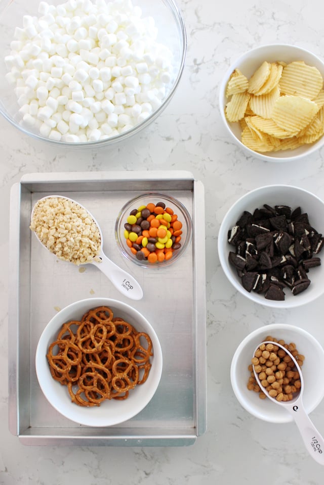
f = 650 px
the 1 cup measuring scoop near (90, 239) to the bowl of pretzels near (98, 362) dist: 6.1 inches
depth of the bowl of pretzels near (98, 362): 32.1 inches
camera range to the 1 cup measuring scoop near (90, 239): 32.4 inches
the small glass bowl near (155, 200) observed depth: 34.0 inches
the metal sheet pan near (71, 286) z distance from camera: 33.5 inches
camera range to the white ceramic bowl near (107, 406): 32.5 inches
